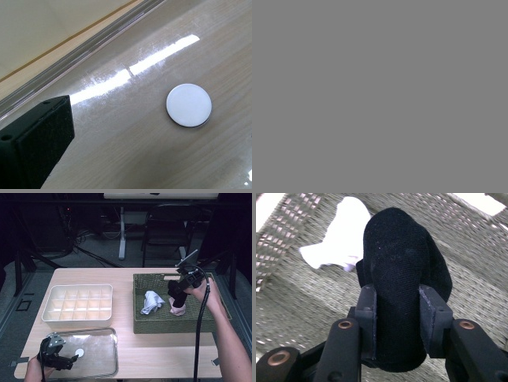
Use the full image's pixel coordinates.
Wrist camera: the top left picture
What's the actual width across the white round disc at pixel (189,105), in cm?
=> ~3.6 cm.
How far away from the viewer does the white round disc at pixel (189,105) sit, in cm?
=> ~14.6 cm.
